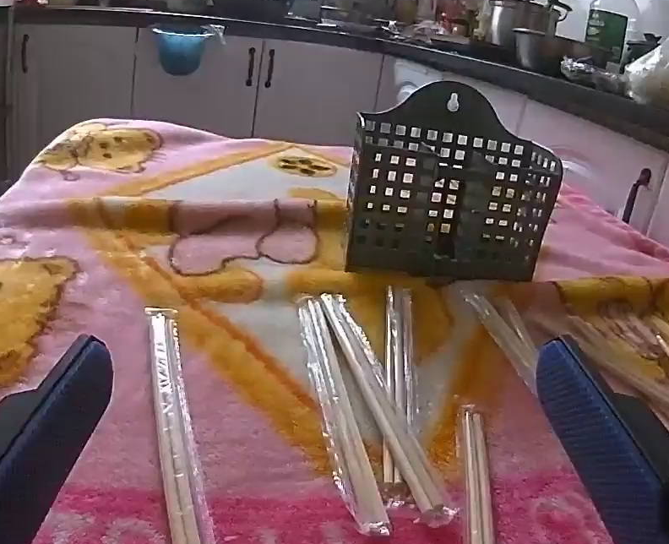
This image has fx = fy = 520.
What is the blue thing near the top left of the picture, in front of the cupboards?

It looks like a blue bowl-shaped or bucket-like container.

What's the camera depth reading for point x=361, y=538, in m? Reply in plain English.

I'd estimate 0.205 meters.

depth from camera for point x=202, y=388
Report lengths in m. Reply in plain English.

Depth: 0.276 meters.

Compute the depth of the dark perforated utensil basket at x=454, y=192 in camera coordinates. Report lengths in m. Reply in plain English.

That's 0.412 meters.

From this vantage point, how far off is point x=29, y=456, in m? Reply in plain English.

Approximately 0.072 meters.

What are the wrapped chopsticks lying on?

A pink patterned blanket

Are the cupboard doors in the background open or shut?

The cupboard doors are shut.

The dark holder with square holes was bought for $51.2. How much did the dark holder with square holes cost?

It cost $51.2.

